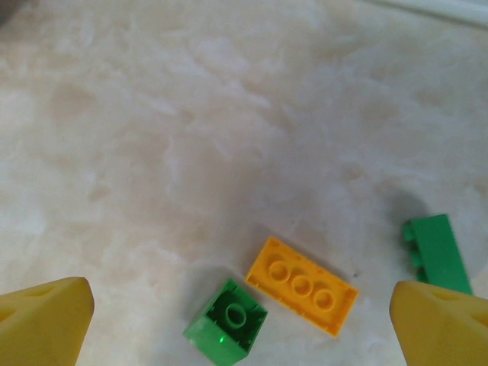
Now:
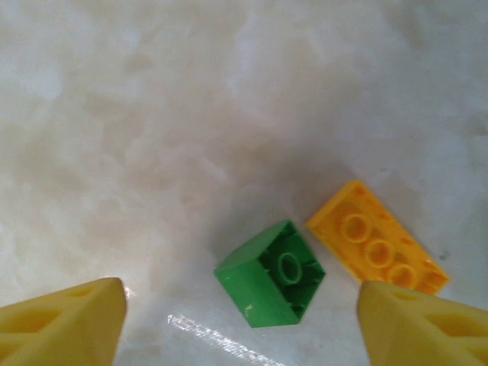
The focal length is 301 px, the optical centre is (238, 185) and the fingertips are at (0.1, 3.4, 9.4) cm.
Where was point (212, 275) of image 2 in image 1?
[183, 336]
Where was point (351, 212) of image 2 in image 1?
[273, 260]
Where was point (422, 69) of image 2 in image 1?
[299, 145]
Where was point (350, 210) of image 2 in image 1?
[272, 259]
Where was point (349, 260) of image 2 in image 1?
[281, 297]
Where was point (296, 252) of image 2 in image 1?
[240, 302]
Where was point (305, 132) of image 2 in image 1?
[228, 210]
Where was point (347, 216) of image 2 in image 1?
[271, 265]
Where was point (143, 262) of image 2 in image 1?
[130, 341]
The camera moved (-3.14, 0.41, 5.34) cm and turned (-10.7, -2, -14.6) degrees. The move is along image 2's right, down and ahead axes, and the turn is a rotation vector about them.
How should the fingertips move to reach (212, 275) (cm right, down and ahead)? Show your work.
Match in image 1: (183, 336)
Lens distortion: small
Without the rotation = (183, 336) rotated by (10.7, 2, 14.6) degrees = (170, 255)
Parallax in x = 170 - 212 = -42 px
Pixels from centre = 170 - 238 = -68 px
Depth = (focal length · move right - pixels from centre · move ahead) / parallax = (301 · (-3.14) - (-68) · 5.34) / (-42) = (-945.14 - (-363.12)) / (-42) = -582.02 / (-42) = 13.9 cm
Right of the camera = (x - centre x) · depth / focal length = (212 - 238) · 13.9 / 301 = -1.2 cm
Down from the camera = (y - centre y) · depth / focal length = (275 - 185) · 13.9 / 301 = 4.2 cm
From the fingertips = (right, down, depth) - fingertips = (-1.2, 4.2, 13.9) - (0.1, 3.4, 9.4) = (-1.3, 0.8, 4.5) cm
Between the fingers? no
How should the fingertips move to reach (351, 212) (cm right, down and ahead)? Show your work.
Match in image 1: (273, 260)
Lens distortion: small
Without the rotation = (273, 260) rotated by (10.7, 2, 14.6) degrees = (270, 211)
Parallax in x = 270 - 351 = -81 px
Pixels from centre = 270 - 238 = 32 px
Depth = (focal length · move right - pixels from centre · move ahead) / parallax = (301 · (-3.14) - 32 · 5.34) / (-81) = (-945.14 - 170.88) / (-81) = -1116.02 / (-81) = 13.8 cm
Right of the camera = (x - centre x) · depth / focal length = (351 - 238) · 13.8 / 301 = 5.2 cm
Down from the camera = (y - centre y) · depth / focal length = (212 - 185) · 13.8 / 301 = 1.2 cm
From the fingertips = (right, down, depth) - fingertips = (5.2, 1.2, 13.8) - (0.1, 3.4, 9.4) = (5.1, -2.2, 4.4) cm
Between the fingers? no
